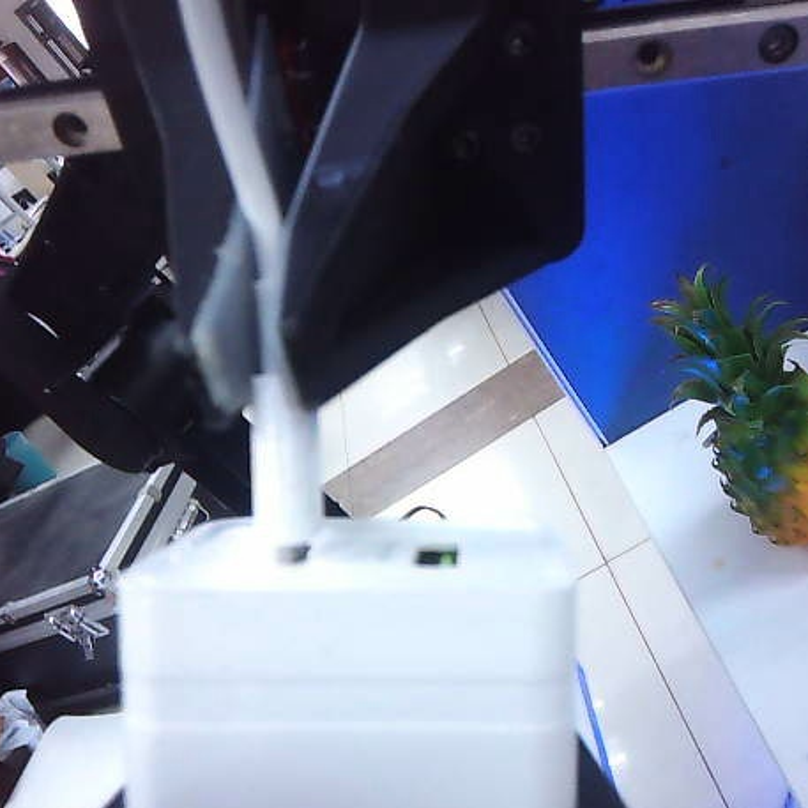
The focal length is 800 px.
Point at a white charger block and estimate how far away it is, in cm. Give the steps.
Location: (370, 693)
Edges: (124, 684), (573, 684)
Size in the image = 573 − 124 = 449 px
Physical size ≈ 4.4 cm
Depth = focal length × physical size ÷ size in the image = 800 × 4.4 ÷ 449 = 7.8 cm
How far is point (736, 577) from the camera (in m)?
0.61
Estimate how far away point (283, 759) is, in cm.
7.8
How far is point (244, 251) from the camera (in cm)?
8.6
